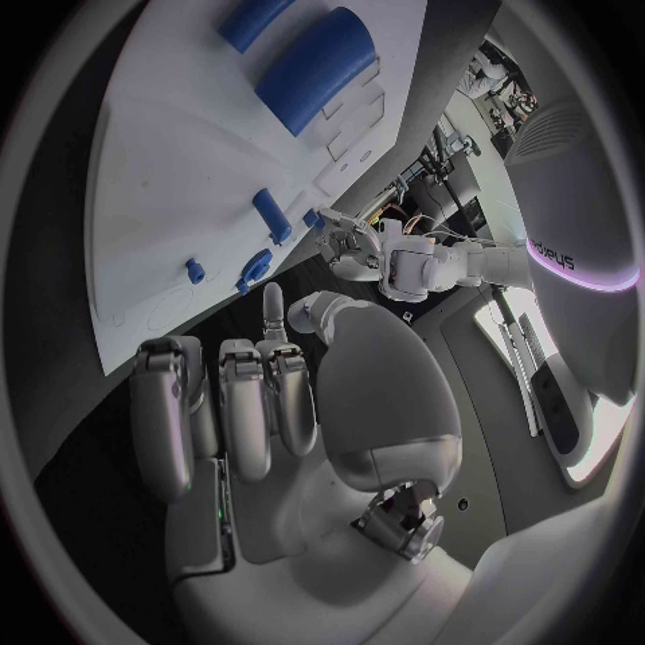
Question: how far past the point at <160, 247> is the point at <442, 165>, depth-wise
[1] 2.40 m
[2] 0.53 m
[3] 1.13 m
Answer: 2

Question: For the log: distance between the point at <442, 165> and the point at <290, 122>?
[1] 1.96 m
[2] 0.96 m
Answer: 2

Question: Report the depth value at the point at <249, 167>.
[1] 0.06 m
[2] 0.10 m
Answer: 2

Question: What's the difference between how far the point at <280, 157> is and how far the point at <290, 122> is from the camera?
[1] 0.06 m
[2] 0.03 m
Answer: 1

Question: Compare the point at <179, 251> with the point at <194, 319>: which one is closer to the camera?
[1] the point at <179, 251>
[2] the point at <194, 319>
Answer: 1

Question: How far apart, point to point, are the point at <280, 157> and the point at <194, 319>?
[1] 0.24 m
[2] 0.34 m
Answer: 1

